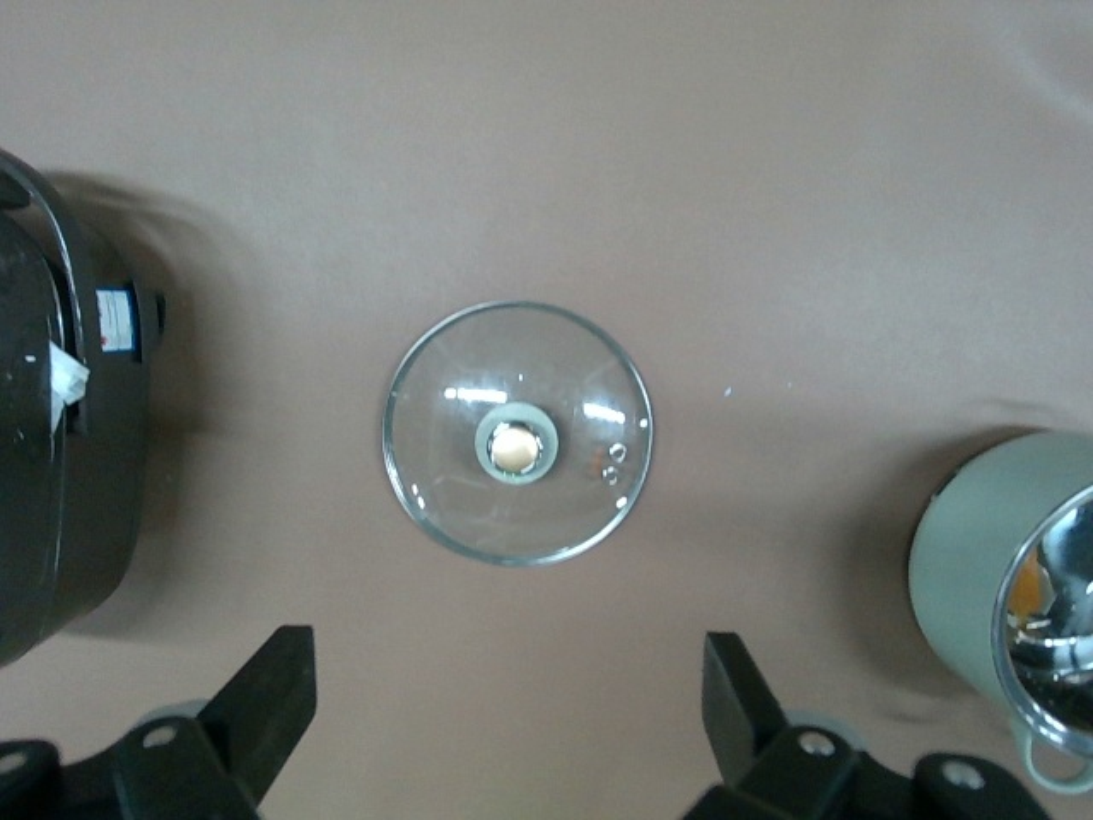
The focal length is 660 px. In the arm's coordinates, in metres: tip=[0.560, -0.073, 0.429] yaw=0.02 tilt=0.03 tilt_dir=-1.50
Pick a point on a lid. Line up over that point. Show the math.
Lid: pixel (518, 419)
Going straight down, the gripper lands at: (538, 441)
Offset right in the image ≈ -0.017 m
Offset up in the image ≈ 0.016 m
Image right, in the arm's axes = (cos(yaw), sin(yaw)) = (cos(0.02), sin(0.02)) = (1.000, 0.020)
Image up, in the arm's axes = (-sin(yaw), cos(yaw)) = (-0.020, 1.000)
Move = offset right × image right + offset up × image up = -0.017 × (1.000, 0.020) + 0.016 × (-0.020, 1.000) = (-0.017, 0.016) m
New position = tip + move = (0.560, -0.073) + (-0.017, 0.016) = (0.543, -0.057) m
Length of the move = √((-0.017)² + 0.016²) = 0.023 m
Already lined up (within 0.02 m)? 0.023 ≥ 0.02, so no
